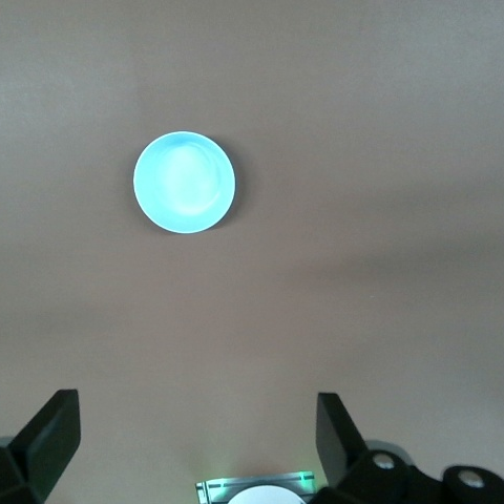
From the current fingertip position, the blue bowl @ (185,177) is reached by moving 41 mm to the left, 114 mm up and 371 mm forward.
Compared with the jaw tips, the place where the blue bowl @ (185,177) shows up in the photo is higher.
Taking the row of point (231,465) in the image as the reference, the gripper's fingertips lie above it.
